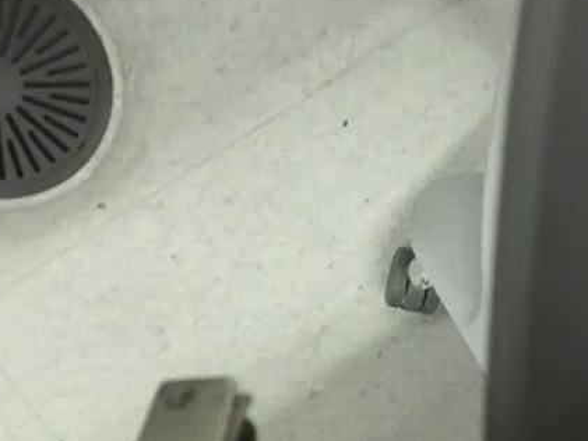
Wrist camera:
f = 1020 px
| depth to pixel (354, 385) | 1125 mm |
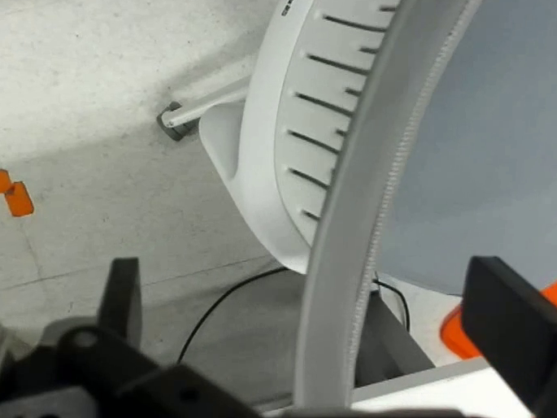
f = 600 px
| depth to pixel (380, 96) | 220 mm |
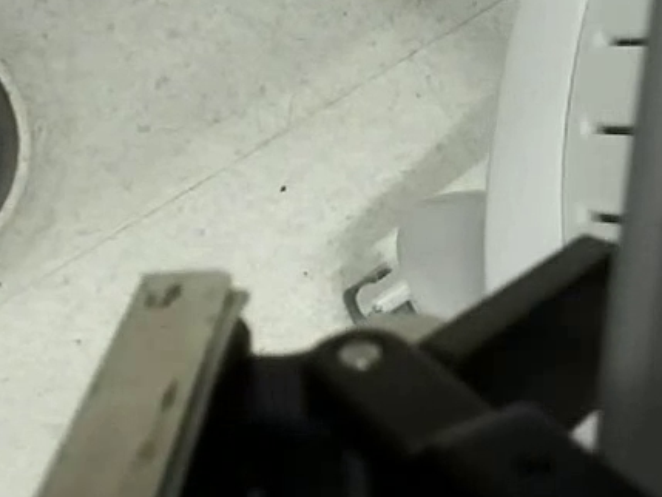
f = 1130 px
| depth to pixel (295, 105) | 1064 mm |
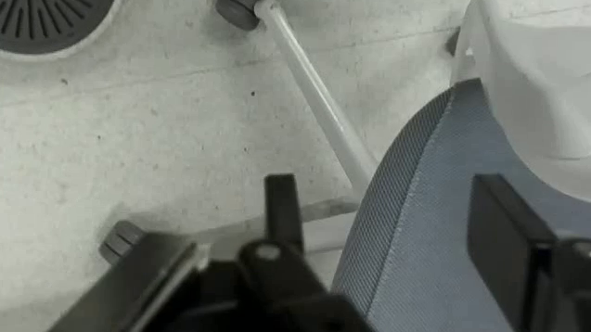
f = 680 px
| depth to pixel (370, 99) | 1045 mm |
